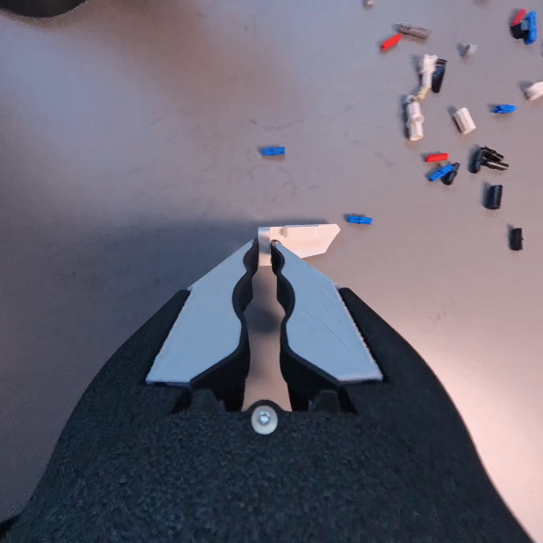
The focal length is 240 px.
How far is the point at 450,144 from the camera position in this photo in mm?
176

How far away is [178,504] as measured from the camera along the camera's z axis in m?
0.041

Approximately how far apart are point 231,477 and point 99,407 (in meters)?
0.037

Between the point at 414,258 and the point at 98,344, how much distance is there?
21.8cm

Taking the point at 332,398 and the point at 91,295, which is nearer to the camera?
the point at 332,398

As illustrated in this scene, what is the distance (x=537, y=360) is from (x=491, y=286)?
0.060 m

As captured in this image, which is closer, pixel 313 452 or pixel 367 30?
pixel 313 452

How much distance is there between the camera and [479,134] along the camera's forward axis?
17.8 centimetres

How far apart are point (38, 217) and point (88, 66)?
0.359ft

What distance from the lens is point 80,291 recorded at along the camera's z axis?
150 millimetres

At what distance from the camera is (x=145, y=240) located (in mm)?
155

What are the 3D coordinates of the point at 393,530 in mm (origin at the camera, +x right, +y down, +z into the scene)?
(20, 42, 40)

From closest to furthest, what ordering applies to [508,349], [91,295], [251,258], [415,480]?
1. [415,480]
2. [251,258]
3. [91,295]
4. [508,349]

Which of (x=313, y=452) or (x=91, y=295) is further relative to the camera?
(x=91, y=295)

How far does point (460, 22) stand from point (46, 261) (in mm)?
345

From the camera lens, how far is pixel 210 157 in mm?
161

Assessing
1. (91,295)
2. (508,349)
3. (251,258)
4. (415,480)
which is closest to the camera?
(415,480)

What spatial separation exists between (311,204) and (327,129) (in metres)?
0.057

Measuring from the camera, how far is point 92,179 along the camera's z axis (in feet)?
0.505

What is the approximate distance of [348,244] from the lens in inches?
6.53

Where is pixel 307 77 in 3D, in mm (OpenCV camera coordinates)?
(26, -142, 170)

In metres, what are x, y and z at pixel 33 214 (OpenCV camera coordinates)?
(-0.154, -0.038, 0.150)

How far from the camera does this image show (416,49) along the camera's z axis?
178mm
